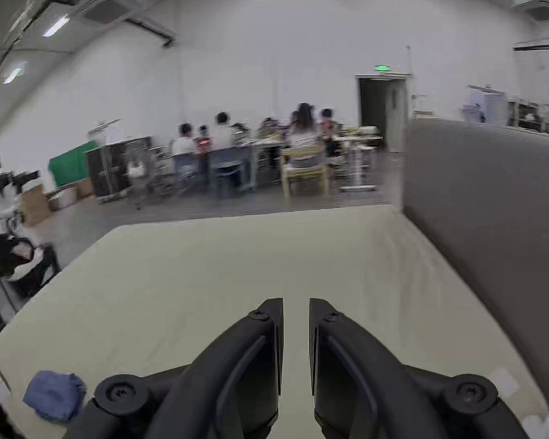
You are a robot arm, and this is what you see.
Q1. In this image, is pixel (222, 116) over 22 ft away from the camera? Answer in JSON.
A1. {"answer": false}

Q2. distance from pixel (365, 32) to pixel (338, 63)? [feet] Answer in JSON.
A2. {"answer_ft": 4.0}

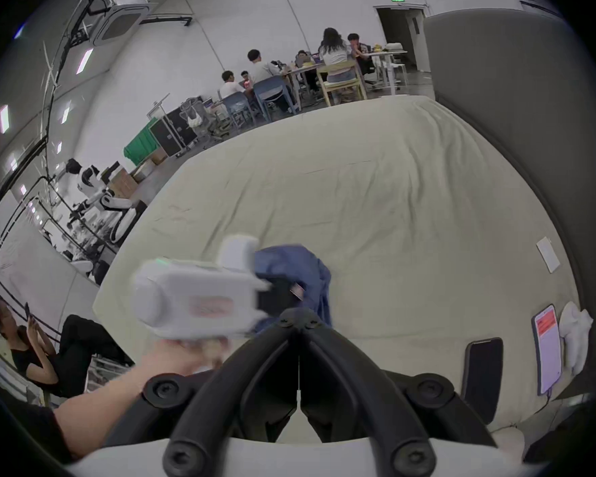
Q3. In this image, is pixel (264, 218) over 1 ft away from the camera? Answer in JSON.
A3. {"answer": true}

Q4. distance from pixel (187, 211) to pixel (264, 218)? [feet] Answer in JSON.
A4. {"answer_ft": 1.5}

